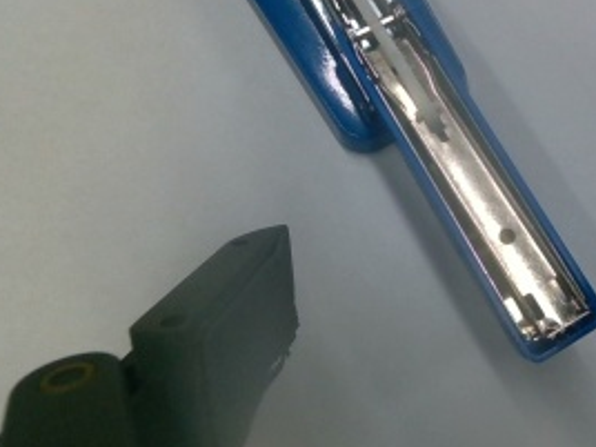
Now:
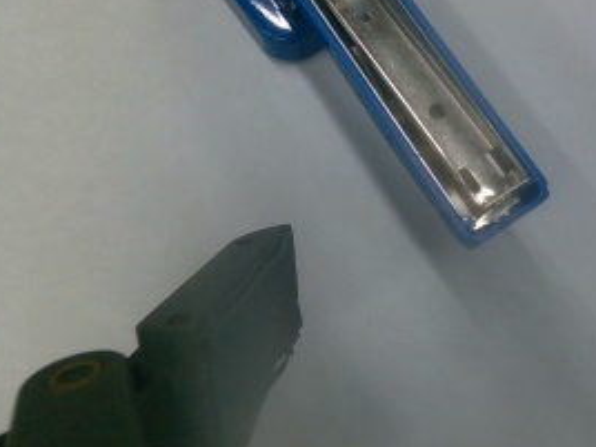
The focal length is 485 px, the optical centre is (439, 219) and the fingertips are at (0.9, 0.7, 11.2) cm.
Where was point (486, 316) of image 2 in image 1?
[534, 411]
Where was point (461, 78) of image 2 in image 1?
[534, 210]
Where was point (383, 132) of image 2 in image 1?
[454, 245]
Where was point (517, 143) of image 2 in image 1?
[582, 276]
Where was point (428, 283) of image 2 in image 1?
[481, 375]
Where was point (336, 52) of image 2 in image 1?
[413, 165]
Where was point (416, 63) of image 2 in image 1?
[489, 187]
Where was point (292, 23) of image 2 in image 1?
[368, 123]
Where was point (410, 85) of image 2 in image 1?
[481, 207]
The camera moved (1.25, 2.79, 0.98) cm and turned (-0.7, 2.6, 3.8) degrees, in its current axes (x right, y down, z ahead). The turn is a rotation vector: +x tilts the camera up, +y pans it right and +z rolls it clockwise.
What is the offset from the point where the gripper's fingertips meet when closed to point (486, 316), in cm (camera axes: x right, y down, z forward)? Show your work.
Same point in image 1: (534, 411)
Lens distortion: small
Corrected for the turn = (534, 411) rotated by (0.7, -2.6, -3.8) degrees = (523, 397)
Disparity in y = 397 - 316 = 81 px
Pixels from centre = 397 - 219 = 178 px
Depth = (focal length * move down - pixels from centre * move ahead) / disparity = (485 * 2.79 - 178 * 0.98) / 81 = (1353.15 - 174.44) / 81 = 1178.71 / 81 = 14.6 cm
Right of the camera = (x - centre x) * depth / focal length = (486 - 439) * 14.6 / 485 = 1.4 cm
Down from the camera = (y - centre y) * depth / focal length = (316 - 219) * 14.6 / 485 = 2.9 cm
Offset = (right, down, depth) - fingertips = (1.4, 2.9, 14.6) - (0.9, 0.7, 11.2) = (0.5, 2.2, 3.4) cm
Would closing now pinch that exact spot? no
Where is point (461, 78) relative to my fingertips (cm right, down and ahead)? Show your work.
Same point in image 1: (534, 210)
Lens distortion: small
Corrected for the turn = (534, 210) rotated by (0.7, -2.6, -3.8) degrees = (510, 199)
Disparity in y = 199 - 78 = 121 px
Pixels from centre = 199 - 219 = -20 px
Depth = (focal length * move down - pixels from centre * move ahead) / disparity = (485 * 2.79 - (-20) * 0.98) / 121 = (1353.15 - (-19.6)) / 121 = 1372.75 / 121 = 11.3 cm
Right of the camera = (x - centre x) * depth / focal length = (461 - 439) * 11.3 / 485 = 0.5 cm
Down from the camera = (y - centre y) * depth / focal length = (78 - 219) * 11.3 / 485 = -3.3 cm
Offset = (right, down, depth) - fingertips = (0.5, -3.3, 11.3) - (0.9, 0.7, 11.2) = (-0.4, -4.0, 0.1) cm
Would closing now pinch that exact spot? no
